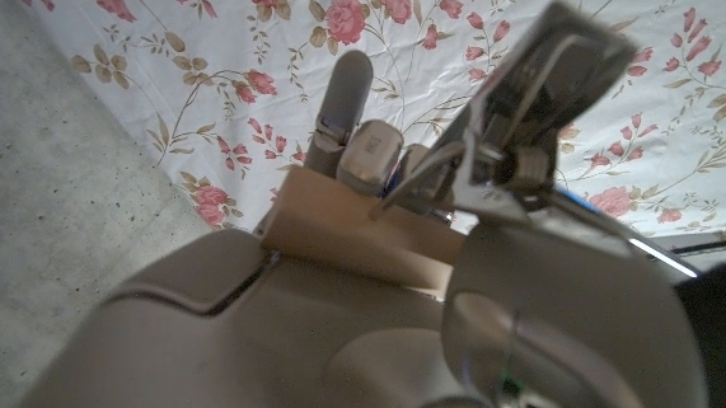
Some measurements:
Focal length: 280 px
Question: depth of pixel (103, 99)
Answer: Along the camera's viewing axis, pixel (103, 99) is 0.433 meters out.

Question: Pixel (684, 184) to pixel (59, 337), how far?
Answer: The straight-line distance between pixel (684, 184) and pixel (59, 337) is 1.014 meters.

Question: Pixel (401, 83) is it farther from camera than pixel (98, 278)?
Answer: no

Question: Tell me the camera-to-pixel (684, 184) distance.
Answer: Relative to the camera, pixel (684, 184) sits at a depth of 0.460 meters.

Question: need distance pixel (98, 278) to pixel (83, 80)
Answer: Measured point to point, pixel (98, 278) and pixel (83, 80) are 0.283 meters apart.

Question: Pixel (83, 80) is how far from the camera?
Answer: The estimated depth of pixel (83, 80) from the camera is 0.419 meters.

